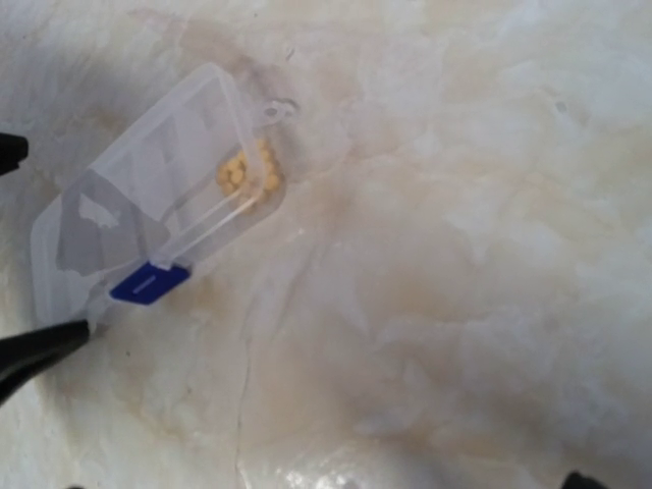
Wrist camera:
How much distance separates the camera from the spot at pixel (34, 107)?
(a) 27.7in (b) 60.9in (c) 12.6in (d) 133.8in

c

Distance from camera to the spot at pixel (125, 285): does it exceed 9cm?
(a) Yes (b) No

a

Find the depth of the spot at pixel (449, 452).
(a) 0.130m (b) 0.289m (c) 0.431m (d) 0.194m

a

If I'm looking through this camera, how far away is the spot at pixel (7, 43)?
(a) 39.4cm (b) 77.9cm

a

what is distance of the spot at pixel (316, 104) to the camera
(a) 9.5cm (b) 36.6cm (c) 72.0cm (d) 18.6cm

d

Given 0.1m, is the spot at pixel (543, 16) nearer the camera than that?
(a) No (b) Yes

a

